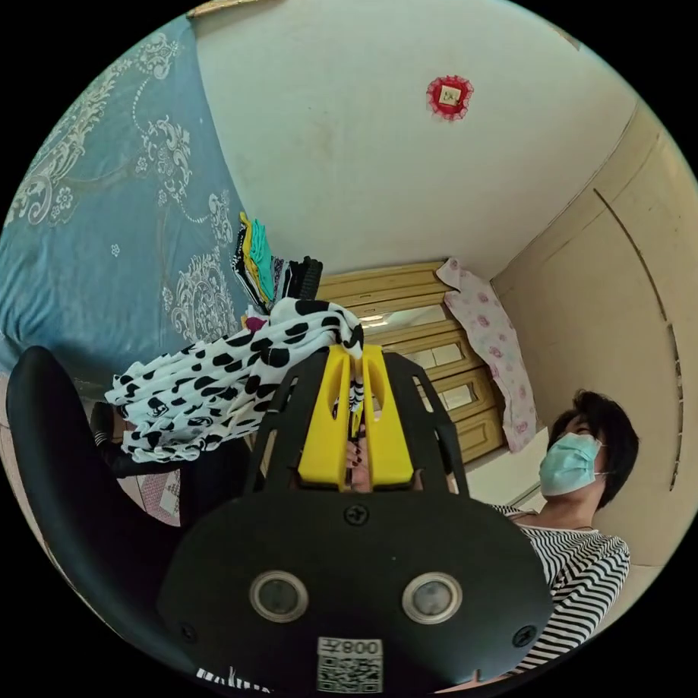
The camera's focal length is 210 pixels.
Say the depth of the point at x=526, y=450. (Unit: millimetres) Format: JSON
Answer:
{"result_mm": 1796}
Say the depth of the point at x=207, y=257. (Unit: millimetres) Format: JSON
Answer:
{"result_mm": 729}
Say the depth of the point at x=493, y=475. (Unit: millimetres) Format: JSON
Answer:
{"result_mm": 1721}
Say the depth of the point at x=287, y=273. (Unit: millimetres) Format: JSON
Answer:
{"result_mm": 1611}
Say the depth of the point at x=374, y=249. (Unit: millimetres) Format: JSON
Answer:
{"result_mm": 2037}
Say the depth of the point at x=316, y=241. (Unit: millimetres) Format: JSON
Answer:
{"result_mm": 1784}
